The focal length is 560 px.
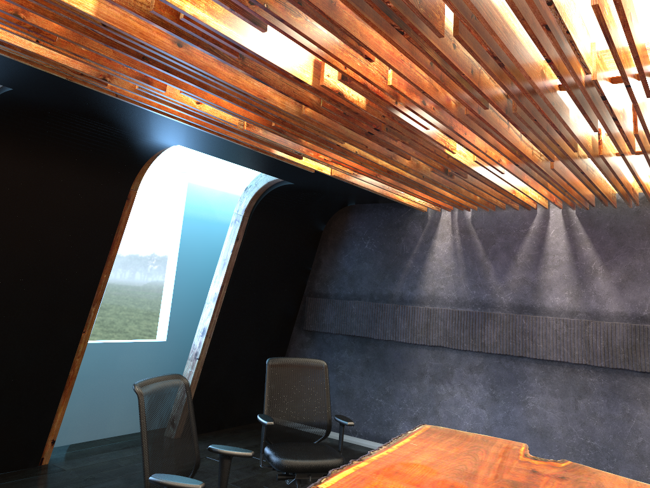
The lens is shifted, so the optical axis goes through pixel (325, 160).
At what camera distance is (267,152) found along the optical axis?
15.8 feet

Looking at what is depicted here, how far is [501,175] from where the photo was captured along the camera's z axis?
497 cm

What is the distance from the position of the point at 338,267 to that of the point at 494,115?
15.2 feet

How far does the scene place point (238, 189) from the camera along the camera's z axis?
8.47 m

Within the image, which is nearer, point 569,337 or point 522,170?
point 522,170

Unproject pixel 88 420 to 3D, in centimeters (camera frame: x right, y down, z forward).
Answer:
(-265, 290, 623)

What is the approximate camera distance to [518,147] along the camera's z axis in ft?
13.2

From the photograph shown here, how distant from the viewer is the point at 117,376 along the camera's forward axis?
6555mm

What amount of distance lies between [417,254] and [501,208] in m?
1.29

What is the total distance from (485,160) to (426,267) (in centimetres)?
292

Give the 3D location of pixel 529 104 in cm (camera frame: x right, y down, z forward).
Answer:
(121, -33, 330)

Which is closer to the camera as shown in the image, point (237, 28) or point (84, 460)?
point (237, 28)

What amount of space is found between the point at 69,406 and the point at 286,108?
4628 mm

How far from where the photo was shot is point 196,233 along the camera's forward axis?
7713 mm

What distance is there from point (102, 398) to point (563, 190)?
5.50 m

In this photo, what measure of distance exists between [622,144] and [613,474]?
2.15 metres

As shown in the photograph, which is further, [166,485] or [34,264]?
[34,264]

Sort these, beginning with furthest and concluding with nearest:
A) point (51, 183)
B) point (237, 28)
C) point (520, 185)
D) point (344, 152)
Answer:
point (520, 185)
point (51, 183)
point (344, 152)
point (237, 28)

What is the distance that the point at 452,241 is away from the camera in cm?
693

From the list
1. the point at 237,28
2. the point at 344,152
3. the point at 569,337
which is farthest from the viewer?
the point at 569,337

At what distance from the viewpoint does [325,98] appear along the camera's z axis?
338cm

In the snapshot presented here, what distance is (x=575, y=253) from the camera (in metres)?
6.09

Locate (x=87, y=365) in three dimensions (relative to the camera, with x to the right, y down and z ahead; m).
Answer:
(-2.67, 2.31, 6.26)
